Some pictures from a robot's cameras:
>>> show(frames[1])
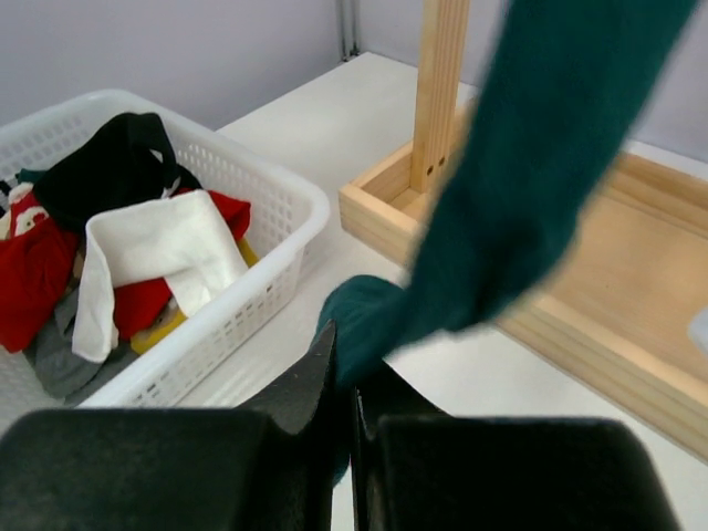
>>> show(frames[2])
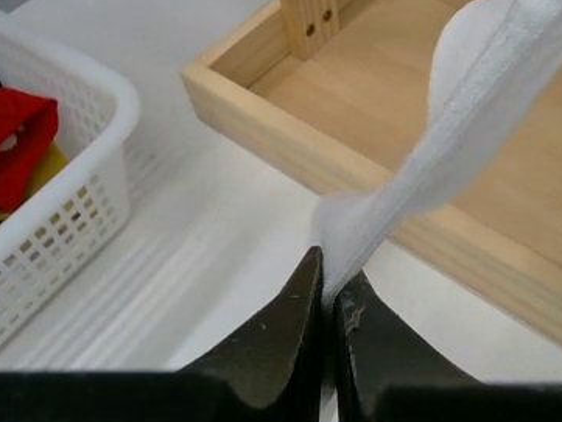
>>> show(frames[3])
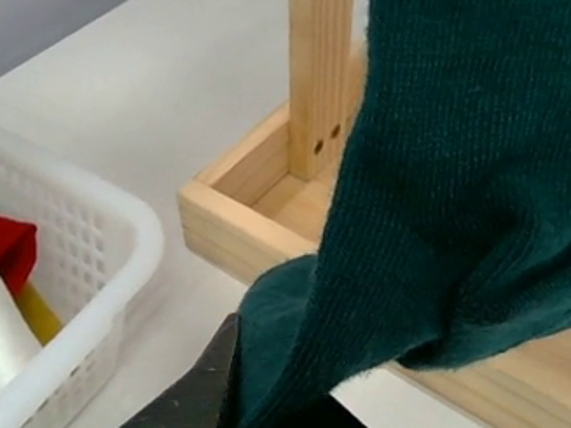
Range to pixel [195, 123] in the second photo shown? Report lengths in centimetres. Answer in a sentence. The depth of pixel [195, 123] in the second photo shown is 48.7 cm.
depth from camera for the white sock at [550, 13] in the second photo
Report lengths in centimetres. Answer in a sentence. From where the picture was taken, the white sock at [550, 13] in the second photo is about 8.2 cm away.
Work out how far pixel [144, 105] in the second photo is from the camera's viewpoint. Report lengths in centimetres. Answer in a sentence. From the lens, pixel [144, 105] in the second photo is about 50.9 cm away.
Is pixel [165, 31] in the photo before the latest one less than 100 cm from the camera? Yes
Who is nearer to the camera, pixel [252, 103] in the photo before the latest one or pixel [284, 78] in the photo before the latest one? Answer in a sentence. In the comparison between pixel [252, 103] in the photo before the latest one and pixel [284, 78] in the photo before the latest one, the closer to the camera is pixel [252, 103] in the photo before the latest one.
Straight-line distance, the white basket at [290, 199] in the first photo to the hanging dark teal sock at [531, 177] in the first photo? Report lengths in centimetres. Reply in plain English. Straight-line distance, the white basket at [290, 199] in the first photo to the hanging dark teal sock at [531, 177] in the first photo: 27.9 cm.
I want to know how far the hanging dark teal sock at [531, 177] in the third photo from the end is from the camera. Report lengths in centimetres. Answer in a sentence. The camera sees the hanging dark teal sock at [531, 177] in the third photo from the end at a depth of 8.7 cm.
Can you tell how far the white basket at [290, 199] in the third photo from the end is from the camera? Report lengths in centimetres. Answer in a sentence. The white basket at [290, 199] in the third photo from the end lies at roughly 34.9 cm from the camera.
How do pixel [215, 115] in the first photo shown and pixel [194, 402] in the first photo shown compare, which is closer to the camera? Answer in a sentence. Looking at pixel [215, 115] in the first photo shown and pixel [194, 402] in the first photo shown, the camera sits closer to pixel [194, 402] in the first photo shown.
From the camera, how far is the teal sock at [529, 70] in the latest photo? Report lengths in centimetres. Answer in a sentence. The scene depth at the teal sock at [529, 70] in the latest photo is 8.2 cm.
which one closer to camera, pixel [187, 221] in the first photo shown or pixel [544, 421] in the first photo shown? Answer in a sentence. Between pixel [544, 421] in the first photo shown and pixel [187, 221] in the first photo shown, the nearer to the camera turns out to be pixel [544, 421] in the first photo shown.
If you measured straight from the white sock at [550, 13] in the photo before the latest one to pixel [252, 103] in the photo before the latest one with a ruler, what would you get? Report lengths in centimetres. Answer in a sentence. Taking depth into account, the white sock at [550, 13] in the photo before the latest one and pixel [252, 103] in the photo before the latest one are 34.2 cm apart.
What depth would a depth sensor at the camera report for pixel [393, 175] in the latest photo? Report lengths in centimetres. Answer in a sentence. In camera coordinates, pixel [393, 175] in the latest photo has a depth of 8.2 cm.
